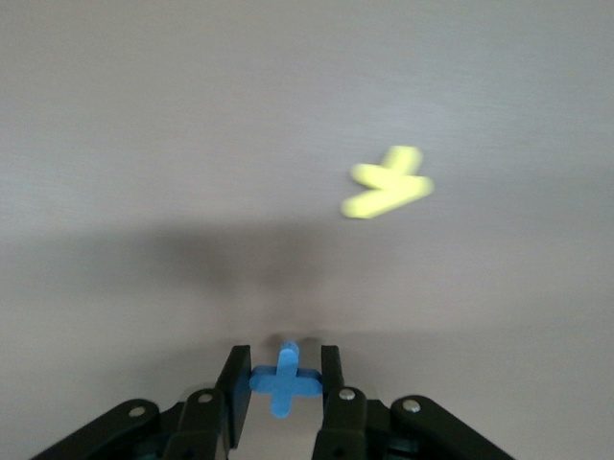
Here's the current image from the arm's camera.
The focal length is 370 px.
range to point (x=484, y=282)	17 cm
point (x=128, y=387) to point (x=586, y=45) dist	26 cm
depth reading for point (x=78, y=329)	17 cm
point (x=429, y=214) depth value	16 cm
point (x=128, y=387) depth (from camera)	17 cm
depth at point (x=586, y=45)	16 cm
